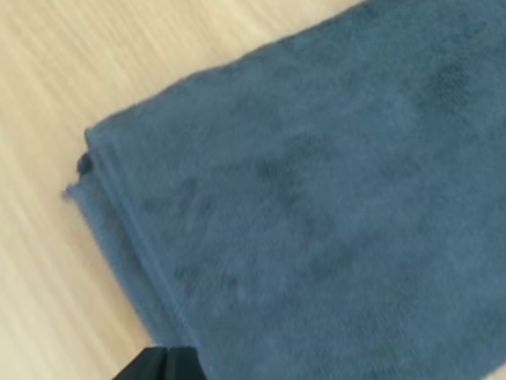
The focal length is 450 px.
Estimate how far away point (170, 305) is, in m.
0.206
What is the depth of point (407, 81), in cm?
23.7
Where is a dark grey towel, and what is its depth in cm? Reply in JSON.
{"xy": [339, 211], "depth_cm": 22.3}
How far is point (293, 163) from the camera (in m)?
0.223
